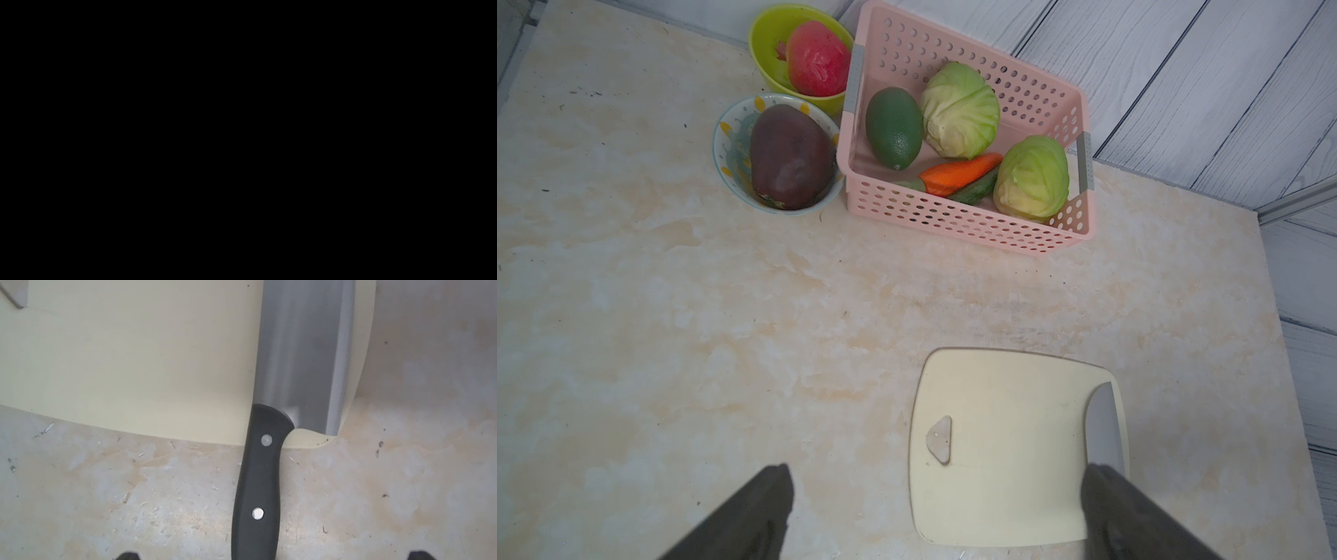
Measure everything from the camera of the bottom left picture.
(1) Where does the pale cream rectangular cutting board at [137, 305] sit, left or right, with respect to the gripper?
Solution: Left, I think.
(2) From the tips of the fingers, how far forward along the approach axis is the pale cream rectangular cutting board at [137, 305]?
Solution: I'd say 137 millimeters.
